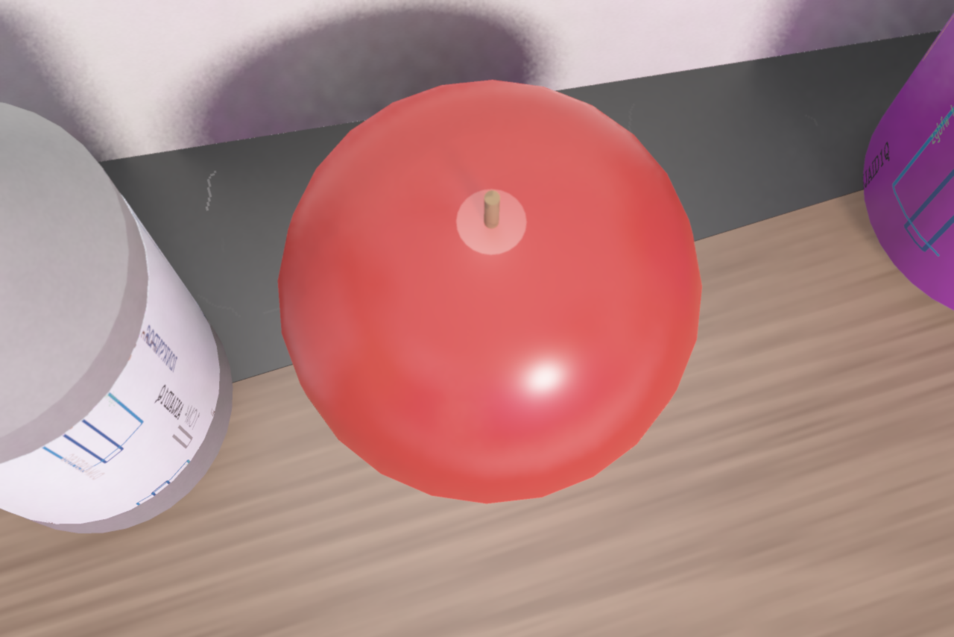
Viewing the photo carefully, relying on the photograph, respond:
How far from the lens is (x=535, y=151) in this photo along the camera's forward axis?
0.698 feet

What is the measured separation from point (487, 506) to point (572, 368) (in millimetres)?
69

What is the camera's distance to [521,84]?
23.3cm

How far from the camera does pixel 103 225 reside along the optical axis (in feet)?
0.622

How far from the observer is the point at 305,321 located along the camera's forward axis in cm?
22.0

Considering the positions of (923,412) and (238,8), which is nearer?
(238,8)

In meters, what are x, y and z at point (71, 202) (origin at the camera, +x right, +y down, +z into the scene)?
(-0.059, -0.017, 0.186)

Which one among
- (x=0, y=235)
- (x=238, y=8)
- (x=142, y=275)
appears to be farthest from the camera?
(x=238, y=8)

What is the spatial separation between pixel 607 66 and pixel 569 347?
0.337 feet

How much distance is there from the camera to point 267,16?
0.244 meters

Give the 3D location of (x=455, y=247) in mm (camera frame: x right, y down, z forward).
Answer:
(-3, -12, 206)

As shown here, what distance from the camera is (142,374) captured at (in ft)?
0.682

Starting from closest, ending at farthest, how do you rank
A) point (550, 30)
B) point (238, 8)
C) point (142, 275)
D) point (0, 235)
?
point (0, 235) < point (142, 275) < point (238, 8) < point (550, 30)

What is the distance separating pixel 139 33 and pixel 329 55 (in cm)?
3.9

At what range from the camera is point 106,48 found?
245 millimetres

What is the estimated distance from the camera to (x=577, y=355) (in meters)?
0.207

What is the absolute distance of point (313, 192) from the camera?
0.741 ft

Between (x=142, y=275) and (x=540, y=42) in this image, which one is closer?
(x=142, y=275)

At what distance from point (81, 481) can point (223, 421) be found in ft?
0.161

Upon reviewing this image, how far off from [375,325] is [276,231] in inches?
3.29

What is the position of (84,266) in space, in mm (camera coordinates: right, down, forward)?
(-57, -8, 184)

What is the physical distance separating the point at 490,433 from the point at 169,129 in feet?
0.381
